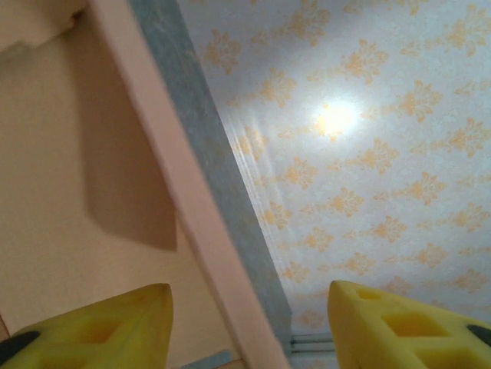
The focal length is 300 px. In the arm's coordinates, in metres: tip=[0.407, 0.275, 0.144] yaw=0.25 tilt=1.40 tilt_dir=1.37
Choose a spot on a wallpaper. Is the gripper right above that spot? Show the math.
Wallpaper: at (354, 105)
Spot straight below the gripper: left of the image
Gap right in the image ≈ 0.229 m
Gap up in the image ≈ 0.317 m
Image right, in the arm's axes = (cos(yaw), sin(yaw)) = (cos(0.25), sin(0.25)) = (0.969, 0.247)
Image up, in the arm's axes = (-sin(yaw), cos(yaw)) = (-0.247, 0.969)
Move = gap right × image right + gap up × image up = 0.229 × (0.969, 0.247) + 0.317 × (-0.247, 0.969) = (0.144, 0.364) m
Target = tip + move = (0.407, 0.275) + (0.144, 0.364) = (0.551, 0.639) m
Distance to move = √(0.144² + 0.364²) = 0.391 m
Lined up (within 0.02 m)? 0.391 ≥ 0.02, so no
